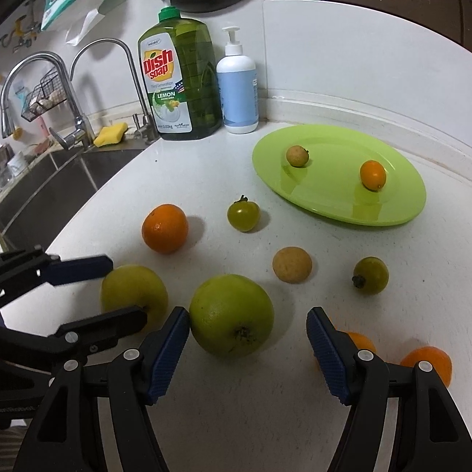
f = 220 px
To crop the orange at pixel <164, 228> out of the photo while keeping the green apple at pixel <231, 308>, which edge should you trim from: bottom or top? top
Considering only the orange at pixel <164, 228> and the tall green bottle at pixel <186, 102>, is the tall green bottle at pixel <186, 102> in the background or the foreground? the background
Which fits the blank to make this false, farther from or closer to: 'the orange at pixel <164, 228> is ___ the camera than the green apple'? closer to
If the image is revealed gradually from the bottom up, which of the tall green bottle at pixel <186, 102> or the green apple appears first? the green apple
If a sonar at the camera pinged, whose echo would come back last, the tall green bottle at pixel <186, 102> or the green apple? the tall green bottle
If the camera wanted to lean toward the orange at pixel <164, 228>, which way would it lean, right or left? left
